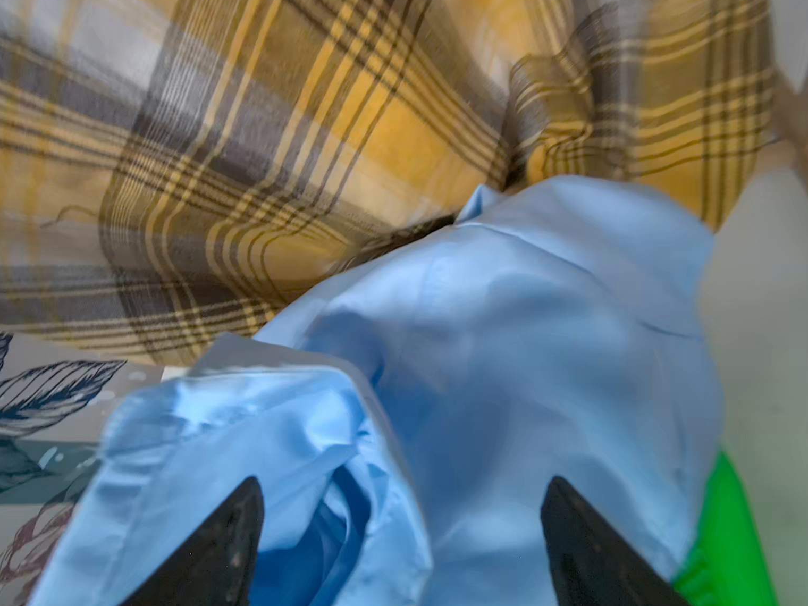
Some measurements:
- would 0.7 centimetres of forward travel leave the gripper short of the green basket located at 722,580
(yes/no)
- yes
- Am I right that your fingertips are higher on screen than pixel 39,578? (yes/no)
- Yes.
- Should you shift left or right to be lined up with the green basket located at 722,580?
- It's right for the green basket located at 722,580.
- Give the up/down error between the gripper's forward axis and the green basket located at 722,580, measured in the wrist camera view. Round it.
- Offset is 7 centimetres down.
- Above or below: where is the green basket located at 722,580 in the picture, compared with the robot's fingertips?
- The green basket located at 722,580 appears below the robot's fingertips in the picture.
